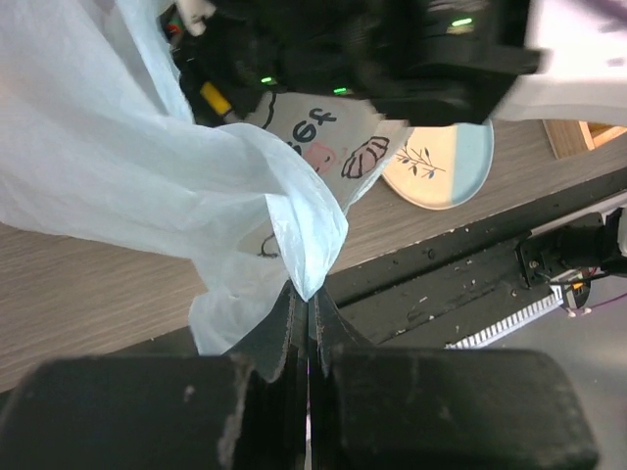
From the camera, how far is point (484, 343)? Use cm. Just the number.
53.4
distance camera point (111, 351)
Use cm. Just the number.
36.3
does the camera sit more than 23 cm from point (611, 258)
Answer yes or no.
yes
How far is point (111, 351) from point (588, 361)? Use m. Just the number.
0.692
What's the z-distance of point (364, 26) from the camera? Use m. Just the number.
0.198
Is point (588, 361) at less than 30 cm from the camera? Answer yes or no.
no
